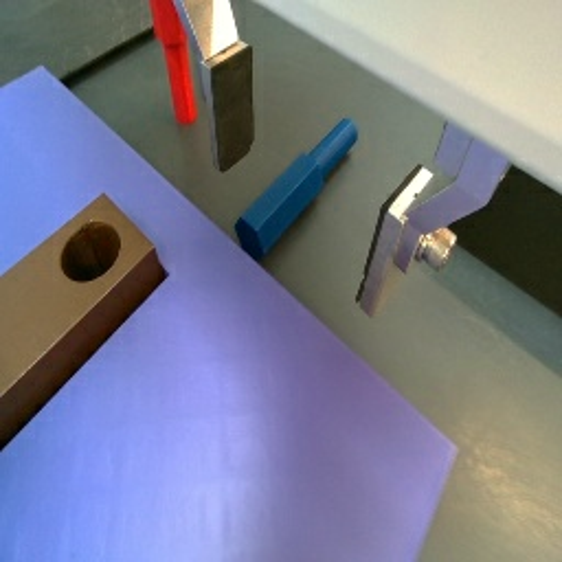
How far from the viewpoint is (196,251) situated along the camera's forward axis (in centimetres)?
12.8

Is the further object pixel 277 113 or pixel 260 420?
pixel 277 113

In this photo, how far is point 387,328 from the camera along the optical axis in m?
0.178

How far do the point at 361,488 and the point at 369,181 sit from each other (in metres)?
0.168

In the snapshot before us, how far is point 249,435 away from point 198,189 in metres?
0.150

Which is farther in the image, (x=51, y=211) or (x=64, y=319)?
(x=51, y=211)

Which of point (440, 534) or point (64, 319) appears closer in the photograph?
point (64, 319)

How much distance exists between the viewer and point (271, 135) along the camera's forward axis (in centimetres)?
24.6

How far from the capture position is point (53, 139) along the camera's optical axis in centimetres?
15.5

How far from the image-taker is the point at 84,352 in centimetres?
10.9

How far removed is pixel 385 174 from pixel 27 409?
0.214 m

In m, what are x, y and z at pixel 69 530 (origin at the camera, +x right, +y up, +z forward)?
(-0.052, -0.047, 0.087)

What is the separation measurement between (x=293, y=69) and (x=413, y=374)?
0.699 ft

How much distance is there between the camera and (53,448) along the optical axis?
9.6cm

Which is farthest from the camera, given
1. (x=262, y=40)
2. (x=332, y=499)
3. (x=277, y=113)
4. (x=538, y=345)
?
(x=262, y=40)

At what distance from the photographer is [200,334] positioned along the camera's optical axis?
113 millimetres

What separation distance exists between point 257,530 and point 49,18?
305 millimetres

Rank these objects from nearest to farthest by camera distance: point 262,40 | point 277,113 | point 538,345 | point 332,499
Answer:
1. point 332,499
2. point 538,345
3. point 277,113
4. point 262,40

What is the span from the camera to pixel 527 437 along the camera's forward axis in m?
0.154

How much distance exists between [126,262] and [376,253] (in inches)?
3.28

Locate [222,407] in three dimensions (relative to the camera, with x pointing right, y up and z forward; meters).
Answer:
(-0.015, -0.028, 0.102)

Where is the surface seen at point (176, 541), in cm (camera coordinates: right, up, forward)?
(-2.5, -4.9, 8.7)

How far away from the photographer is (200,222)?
135mm
